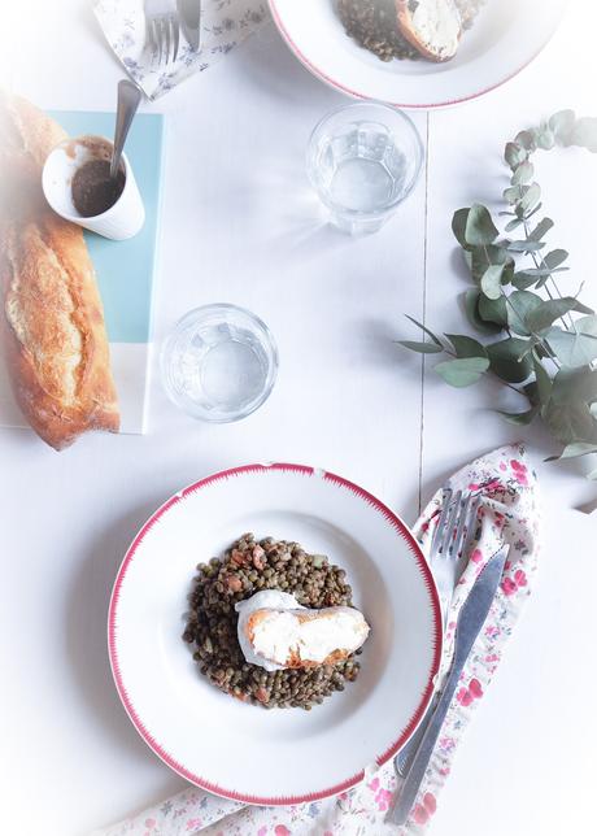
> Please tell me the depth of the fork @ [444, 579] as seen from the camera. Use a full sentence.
Along the camera's viewing axis, the fork @ [444, 579] is 36.6 inches out.
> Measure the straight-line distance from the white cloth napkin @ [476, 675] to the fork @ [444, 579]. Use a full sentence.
The segment joining the white cloth napkin @ [476, 675] and the fork @ [444, 579] has a length of 2.7 inches.
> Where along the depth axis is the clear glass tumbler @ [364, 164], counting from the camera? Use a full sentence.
Along the camera's viewing axis, the clear glass tumbler @ [364, 164] is 37.5 inches out.
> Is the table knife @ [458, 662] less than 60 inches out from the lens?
yep
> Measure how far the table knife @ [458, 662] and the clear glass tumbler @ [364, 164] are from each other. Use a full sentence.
The straight-line distance between the table knife @ [458, 662] and the clear glass tumbler @ [364, 164] is 13.9 inches.
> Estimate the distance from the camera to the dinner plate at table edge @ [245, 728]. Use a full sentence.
Relative to the camera, the dinner plate at table edge @ [245, 728] sits at a depth of 35.9 inches.
